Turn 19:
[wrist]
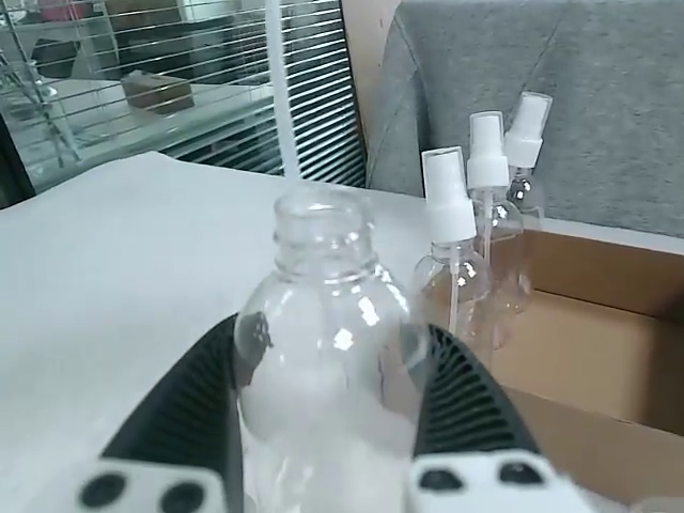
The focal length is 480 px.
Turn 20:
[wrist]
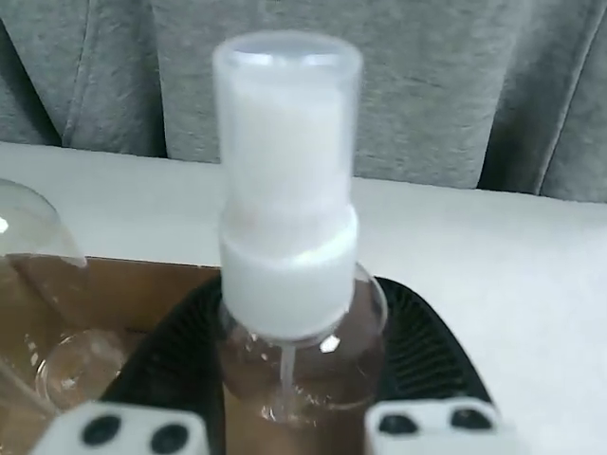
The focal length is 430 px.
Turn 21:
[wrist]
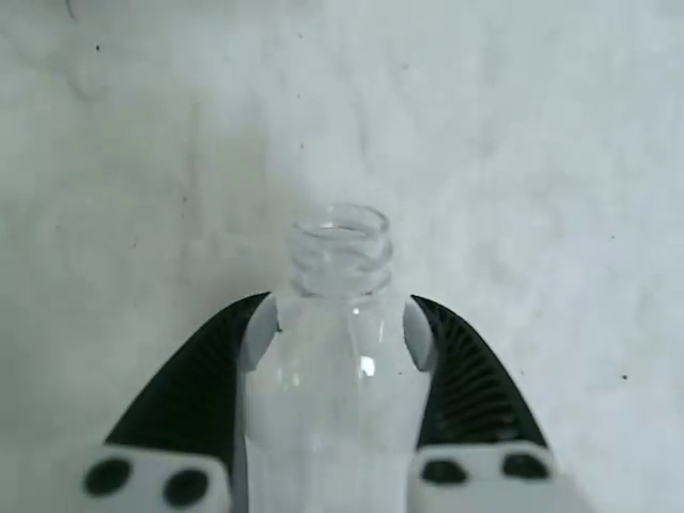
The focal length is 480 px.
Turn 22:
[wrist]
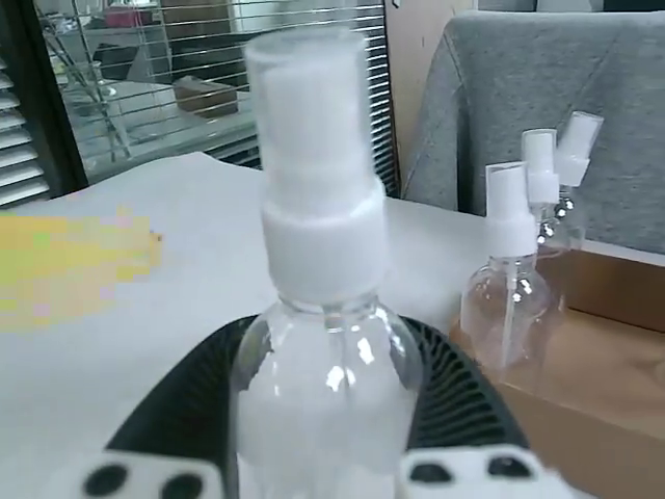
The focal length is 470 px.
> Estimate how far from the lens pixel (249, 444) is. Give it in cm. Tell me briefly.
Roughly 10.0 cm.
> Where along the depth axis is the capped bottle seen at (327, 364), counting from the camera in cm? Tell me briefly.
9.7 cm from the camera.
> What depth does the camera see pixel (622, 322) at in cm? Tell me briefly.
Approximately 34.3 cm.
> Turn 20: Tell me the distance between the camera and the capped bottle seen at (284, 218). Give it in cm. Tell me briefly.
Looks like 8.3 cm.
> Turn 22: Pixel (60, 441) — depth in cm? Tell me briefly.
The camera is 27.2 cm from pixel (60, 441).
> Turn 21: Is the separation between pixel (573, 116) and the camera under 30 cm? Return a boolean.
true
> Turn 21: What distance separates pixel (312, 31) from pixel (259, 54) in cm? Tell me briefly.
1.7 cm or so.
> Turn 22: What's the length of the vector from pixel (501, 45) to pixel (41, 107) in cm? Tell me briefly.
Approximately 54.2 cm.
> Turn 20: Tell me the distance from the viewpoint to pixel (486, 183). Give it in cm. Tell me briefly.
Pixel (486, 183) sits about 27.9 cm away.
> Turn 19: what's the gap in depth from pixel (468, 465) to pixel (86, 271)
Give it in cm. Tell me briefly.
by 37.5 cm
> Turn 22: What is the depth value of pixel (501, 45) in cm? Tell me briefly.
Roughly 41.3 cm.
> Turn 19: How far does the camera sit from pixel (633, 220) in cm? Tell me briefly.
I'd say 41.5 cm.
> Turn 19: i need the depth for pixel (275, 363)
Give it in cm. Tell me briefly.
It's 10.1 cm away.
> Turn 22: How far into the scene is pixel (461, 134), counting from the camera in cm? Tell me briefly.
Its depth is about 48.2 cm.
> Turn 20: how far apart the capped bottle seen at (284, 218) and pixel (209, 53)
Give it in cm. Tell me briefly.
approx 15.2 cm
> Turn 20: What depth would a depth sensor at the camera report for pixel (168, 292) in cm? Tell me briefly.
17.3 cm or so.
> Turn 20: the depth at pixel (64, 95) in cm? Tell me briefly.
I'd estimate 25.6 cm.
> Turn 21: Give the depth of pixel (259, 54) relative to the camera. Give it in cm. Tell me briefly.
Pixel (259, 54) sits about 14.3 cm away.
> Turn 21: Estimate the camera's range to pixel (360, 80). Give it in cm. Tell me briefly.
About 14.4 cm.
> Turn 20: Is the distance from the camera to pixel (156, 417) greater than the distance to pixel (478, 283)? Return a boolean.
false
